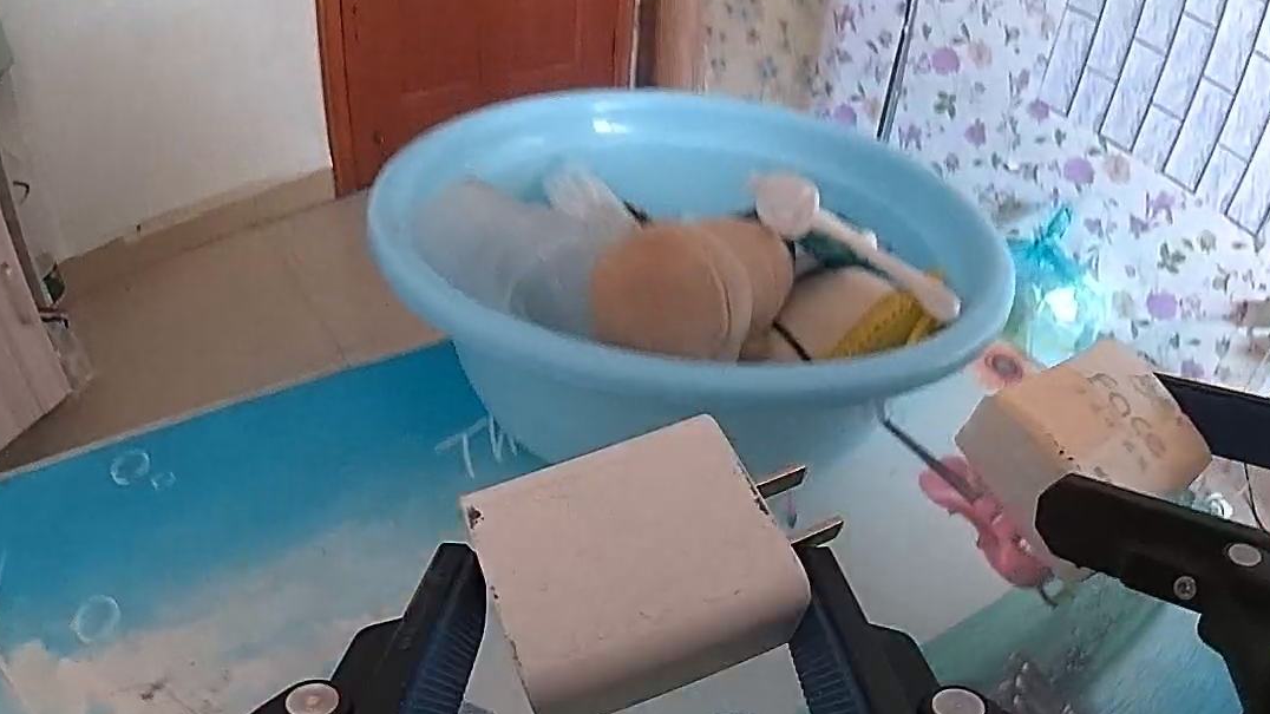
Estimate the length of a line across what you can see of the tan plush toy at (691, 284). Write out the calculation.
Real span ≈ 3.6 cm
Edges: (691, 223), (691, 358)
Apparent span = 358 - 223 = 135 px
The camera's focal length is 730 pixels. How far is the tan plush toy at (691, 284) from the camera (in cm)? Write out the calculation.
Depth = focal length * real span / apparent span = 730 * 3.6 / 135 = 19.5 cm
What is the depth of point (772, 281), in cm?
24.9
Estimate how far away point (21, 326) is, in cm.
75.8
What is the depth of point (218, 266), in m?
1.373
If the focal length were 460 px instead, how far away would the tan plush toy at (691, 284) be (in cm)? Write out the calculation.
Depth = focal length * real span / apparent span = 460 * 3.6 / 135 = 12.3 cm
